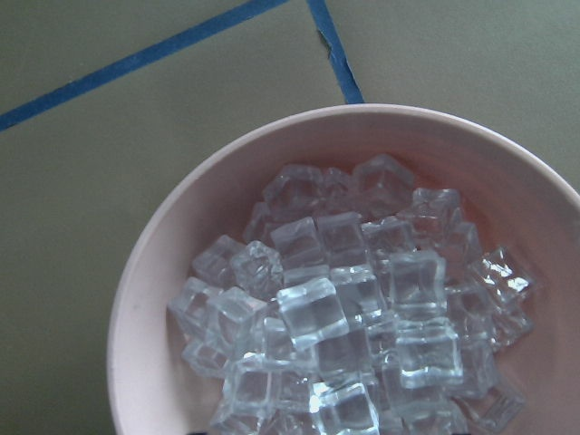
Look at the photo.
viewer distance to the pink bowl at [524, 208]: 7 inches
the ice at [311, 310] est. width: 1 inch
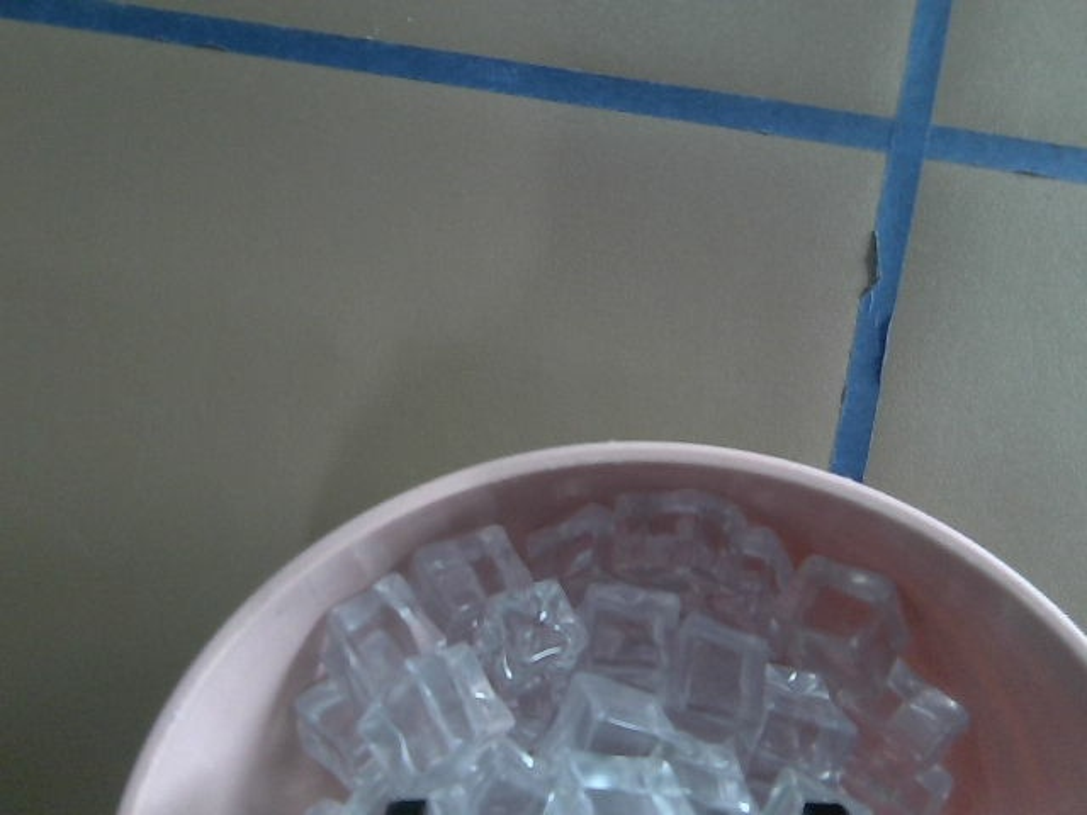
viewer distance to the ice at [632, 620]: 7 inches
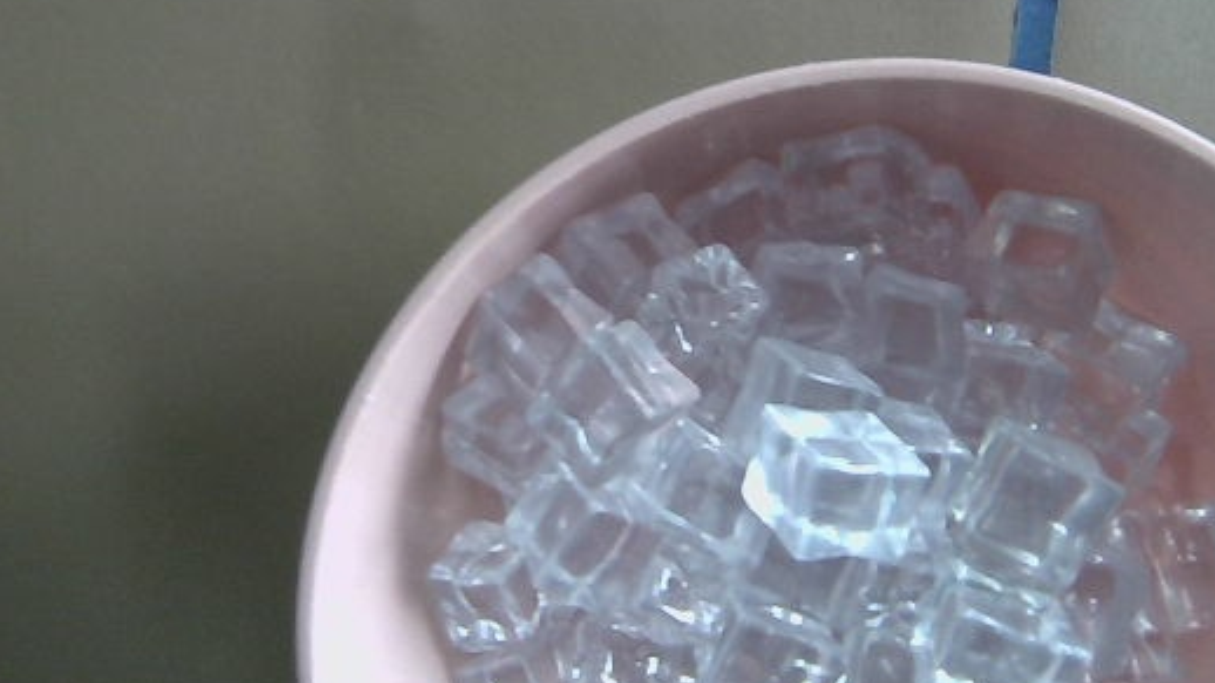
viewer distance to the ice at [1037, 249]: 9 inches
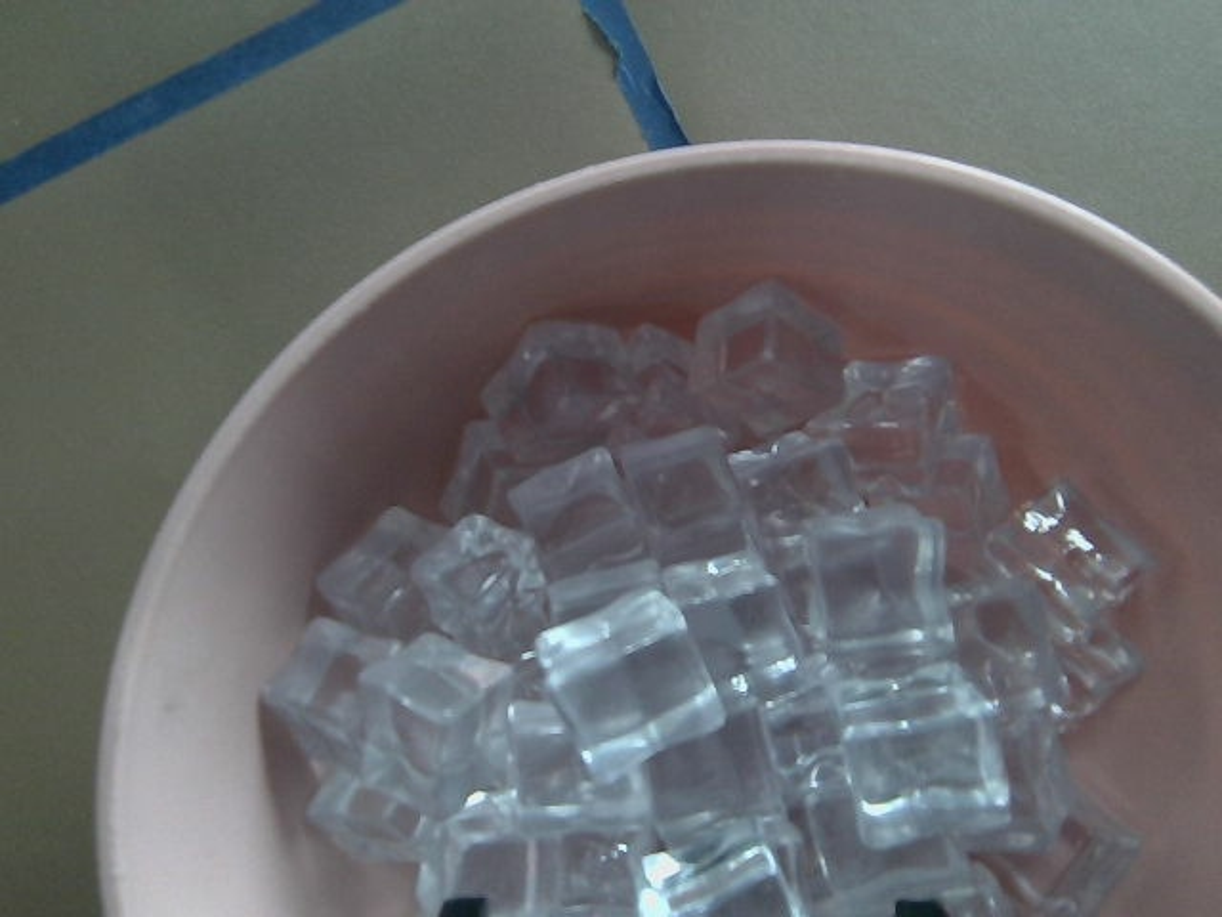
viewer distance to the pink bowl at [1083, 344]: 6 inches
